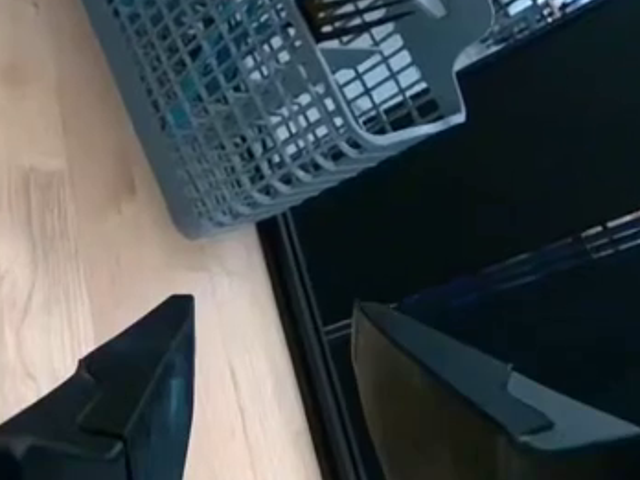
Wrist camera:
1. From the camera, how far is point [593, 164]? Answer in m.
About 1.25m
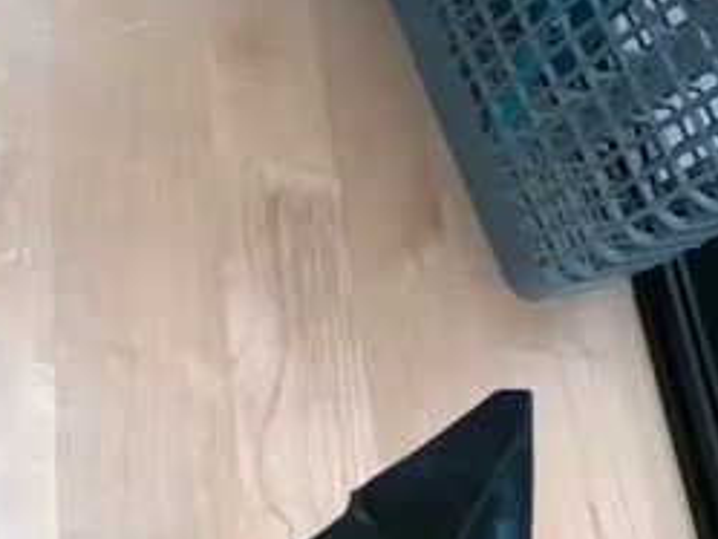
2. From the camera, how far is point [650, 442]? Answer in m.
About 0.38m
